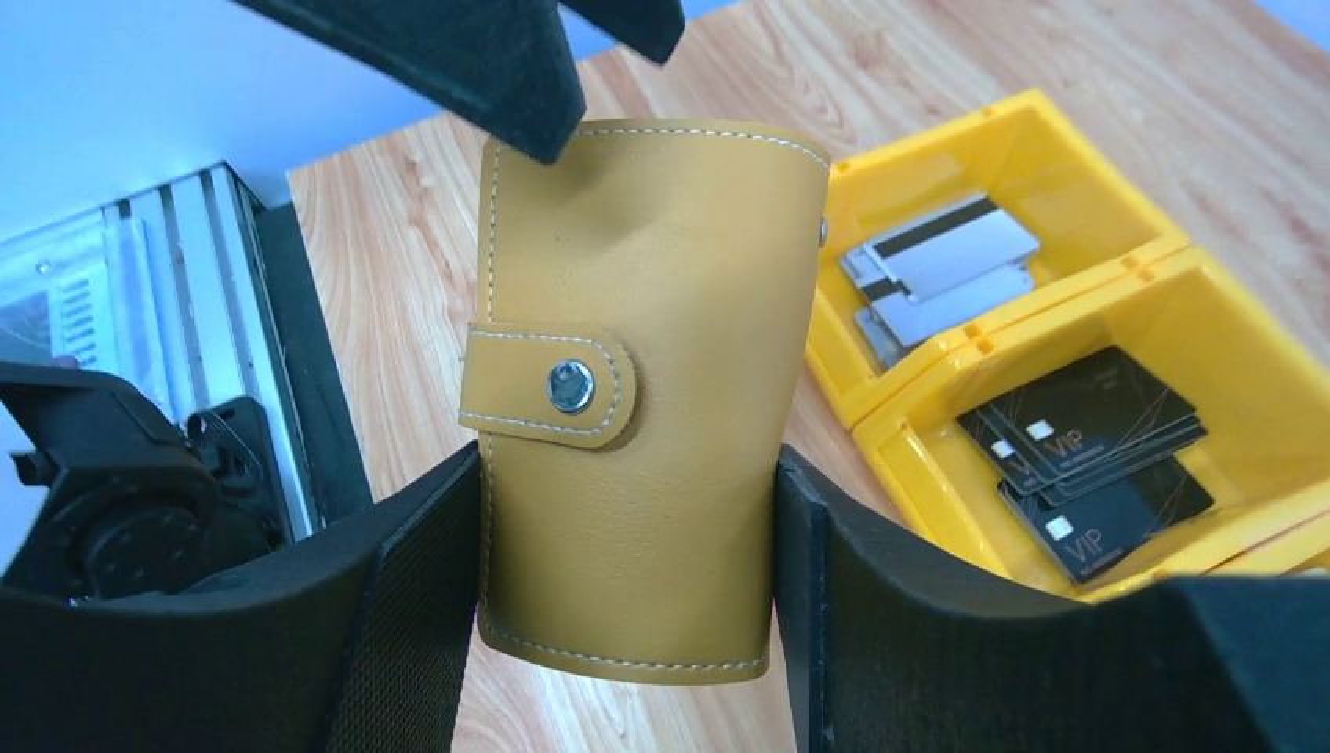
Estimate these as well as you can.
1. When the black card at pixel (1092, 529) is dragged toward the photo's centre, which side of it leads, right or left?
left
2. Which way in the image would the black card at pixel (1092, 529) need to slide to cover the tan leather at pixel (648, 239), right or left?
left
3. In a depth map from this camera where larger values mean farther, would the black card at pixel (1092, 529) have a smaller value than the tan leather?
no
